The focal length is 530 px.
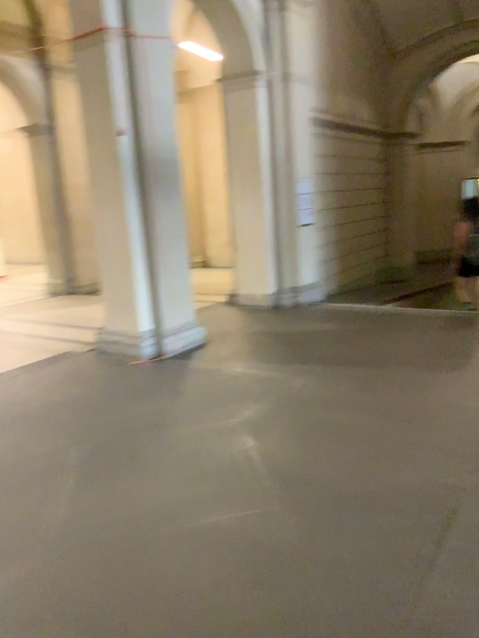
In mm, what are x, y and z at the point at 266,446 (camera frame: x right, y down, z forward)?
(184, 868, 3432)

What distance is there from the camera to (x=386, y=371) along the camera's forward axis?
466cm

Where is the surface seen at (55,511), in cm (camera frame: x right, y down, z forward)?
(-99, 107, 286)

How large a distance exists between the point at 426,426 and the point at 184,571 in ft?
6.48

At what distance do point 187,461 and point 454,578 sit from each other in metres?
1.67

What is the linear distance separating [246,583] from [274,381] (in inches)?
97.3

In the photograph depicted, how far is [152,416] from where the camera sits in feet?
13.3

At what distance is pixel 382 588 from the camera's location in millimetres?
2127

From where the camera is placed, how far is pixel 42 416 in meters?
4.22

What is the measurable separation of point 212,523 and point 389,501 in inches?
35.8

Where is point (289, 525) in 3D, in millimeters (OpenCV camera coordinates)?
(247, 1037, 2572)

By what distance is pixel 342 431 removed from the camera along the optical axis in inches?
140

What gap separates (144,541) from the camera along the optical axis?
254 cm

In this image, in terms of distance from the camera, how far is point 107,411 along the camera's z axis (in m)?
4.20

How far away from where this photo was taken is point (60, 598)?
2.20 metres

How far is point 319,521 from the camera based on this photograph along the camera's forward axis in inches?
102
